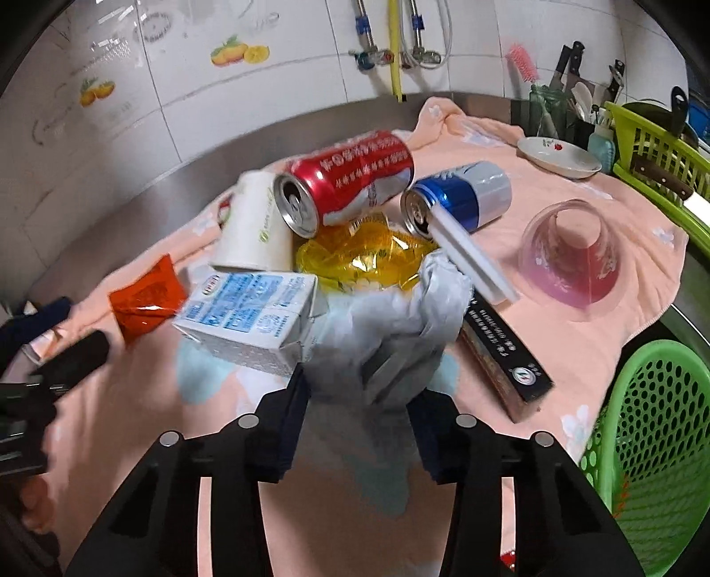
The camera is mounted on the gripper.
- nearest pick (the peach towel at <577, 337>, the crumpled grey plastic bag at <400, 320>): The crumpled grey plastic bag.
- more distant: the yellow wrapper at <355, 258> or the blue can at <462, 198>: The blue can.
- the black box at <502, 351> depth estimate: 12.1 centimetres.
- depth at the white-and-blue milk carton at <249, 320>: 16.9 centimetres.
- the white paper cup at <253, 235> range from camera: 19.7 centimetres.
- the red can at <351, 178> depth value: 17.7 centimetres.
